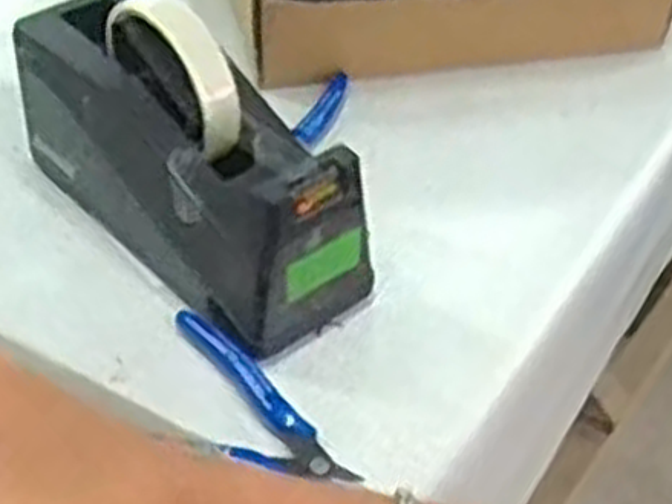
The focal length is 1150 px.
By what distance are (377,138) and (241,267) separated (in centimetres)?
17.7

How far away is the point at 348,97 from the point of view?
677 mm

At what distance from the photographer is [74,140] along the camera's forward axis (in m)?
0.563

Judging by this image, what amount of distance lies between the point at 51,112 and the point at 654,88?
13.80 inches

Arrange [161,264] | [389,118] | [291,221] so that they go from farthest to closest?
[389,118] > [161,264] > [291,221]

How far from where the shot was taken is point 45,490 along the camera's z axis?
0.311m

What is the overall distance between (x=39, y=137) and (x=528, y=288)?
0.266 metres

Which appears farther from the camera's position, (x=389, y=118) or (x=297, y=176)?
(x=389, y=118)

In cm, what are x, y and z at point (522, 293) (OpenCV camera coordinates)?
(9.4, 2.1, 58.3)

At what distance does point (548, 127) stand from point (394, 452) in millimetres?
252

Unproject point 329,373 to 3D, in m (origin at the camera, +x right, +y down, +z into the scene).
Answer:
(-0.003, 0.056, 0.531)

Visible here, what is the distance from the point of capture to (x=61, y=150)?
1.898ft

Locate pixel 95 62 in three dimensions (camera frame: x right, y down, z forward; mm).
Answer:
(-115, -91, 547)

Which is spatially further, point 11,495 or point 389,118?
point 389,118

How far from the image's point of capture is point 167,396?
20.16 inches

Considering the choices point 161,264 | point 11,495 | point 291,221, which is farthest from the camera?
point 161,264

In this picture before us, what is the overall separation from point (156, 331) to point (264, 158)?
0.314ft

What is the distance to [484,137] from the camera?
2.188 feet

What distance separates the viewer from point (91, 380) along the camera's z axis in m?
0.517

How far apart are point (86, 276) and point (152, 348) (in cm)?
6.1

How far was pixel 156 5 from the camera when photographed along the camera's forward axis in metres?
0.526

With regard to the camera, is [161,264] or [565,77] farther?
[565,77]

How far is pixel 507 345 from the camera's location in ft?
1.795
